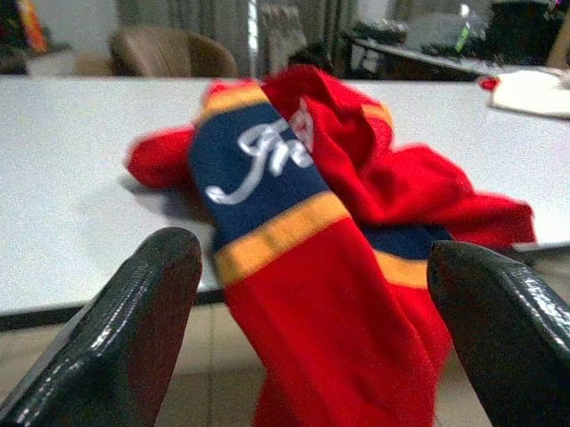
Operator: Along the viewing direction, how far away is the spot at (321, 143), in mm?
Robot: ~266 mm
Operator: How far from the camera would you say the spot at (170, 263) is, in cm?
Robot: ~7.7 cm
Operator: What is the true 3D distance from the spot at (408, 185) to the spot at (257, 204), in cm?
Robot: ~11.2 cm
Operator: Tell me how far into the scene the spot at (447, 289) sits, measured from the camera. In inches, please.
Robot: ~3.6 in
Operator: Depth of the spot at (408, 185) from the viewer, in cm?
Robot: ~26.4 cm
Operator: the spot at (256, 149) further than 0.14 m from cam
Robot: Yep
